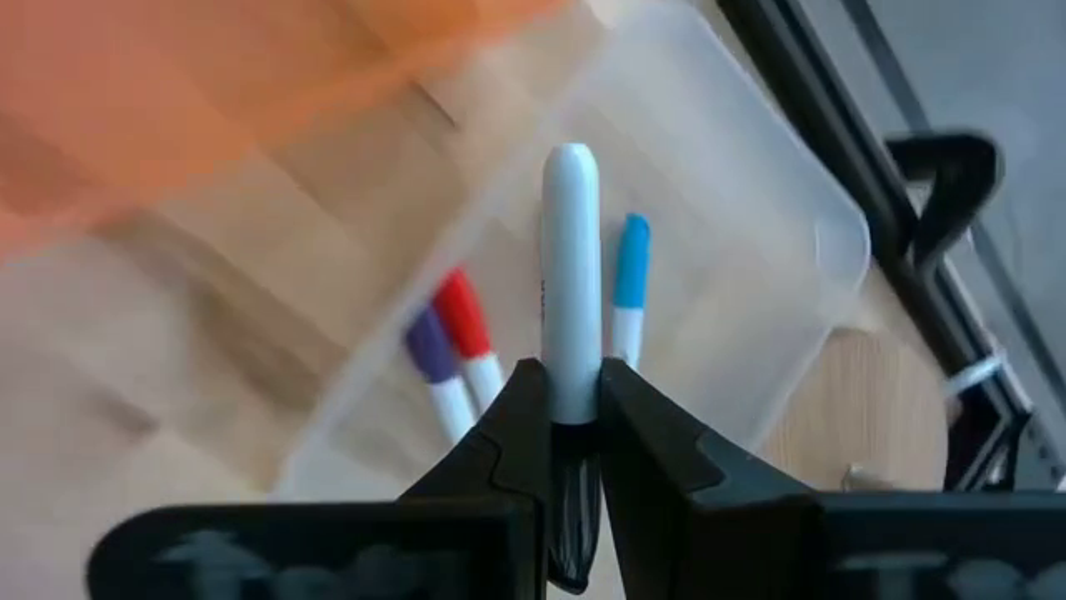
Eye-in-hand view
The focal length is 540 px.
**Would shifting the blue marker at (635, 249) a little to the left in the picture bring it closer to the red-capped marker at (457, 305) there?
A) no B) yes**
B) yes

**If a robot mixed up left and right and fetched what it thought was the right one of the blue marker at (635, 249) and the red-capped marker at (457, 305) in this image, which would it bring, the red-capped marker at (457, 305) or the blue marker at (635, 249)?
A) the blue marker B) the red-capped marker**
B) the red-capped marker

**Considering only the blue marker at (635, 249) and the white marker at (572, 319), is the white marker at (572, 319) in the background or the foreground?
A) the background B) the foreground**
B) the foreground

